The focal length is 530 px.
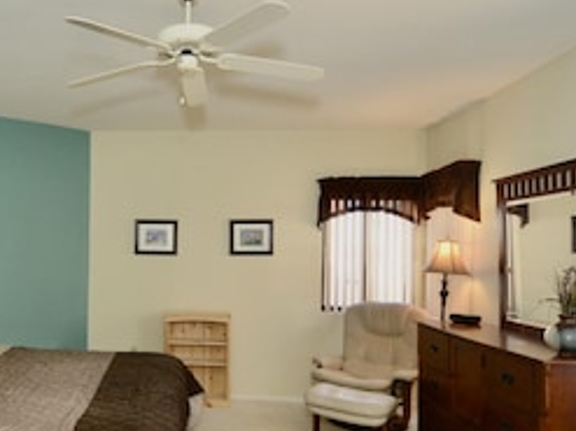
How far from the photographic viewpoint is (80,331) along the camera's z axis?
4.64 m

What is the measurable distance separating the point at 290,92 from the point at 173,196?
5.34ft

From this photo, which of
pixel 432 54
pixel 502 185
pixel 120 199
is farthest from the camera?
pixel 120 199

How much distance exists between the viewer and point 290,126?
5.01 m

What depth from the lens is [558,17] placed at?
309cm

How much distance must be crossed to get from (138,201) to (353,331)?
88.8 inches

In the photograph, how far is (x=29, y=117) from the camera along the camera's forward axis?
4.29 meters

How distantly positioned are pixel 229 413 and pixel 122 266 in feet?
5.48

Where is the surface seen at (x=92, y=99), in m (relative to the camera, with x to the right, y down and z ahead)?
(-1.53, -0.89, 3.87)

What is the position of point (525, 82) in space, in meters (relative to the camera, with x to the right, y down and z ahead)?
(1.43, -0.84, 4.01)

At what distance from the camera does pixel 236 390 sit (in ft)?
16.2

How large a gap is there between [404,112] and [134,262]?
105 inches

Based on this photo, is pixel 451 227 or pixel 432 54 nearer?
pixel 432 54

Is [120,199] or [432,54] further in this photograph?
[120,199]

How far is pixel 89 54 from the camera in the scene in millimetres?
3051

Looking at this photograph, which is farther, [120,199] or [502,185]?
[120,199]

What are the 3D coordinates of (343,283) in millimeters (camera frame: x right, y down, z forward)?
(426, 649, 5192)

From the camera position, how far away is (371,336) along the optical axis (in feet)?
15.1

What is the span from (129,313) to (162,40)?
10.5 ft

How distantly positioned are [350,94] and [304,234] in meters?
1.51

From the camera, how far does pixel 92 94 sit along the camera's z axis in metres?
3.78

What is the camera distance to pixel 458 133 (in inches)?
191

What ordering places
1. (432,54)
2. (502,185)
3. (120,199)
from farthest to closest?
(120,199) > (502,185) > (432,54)
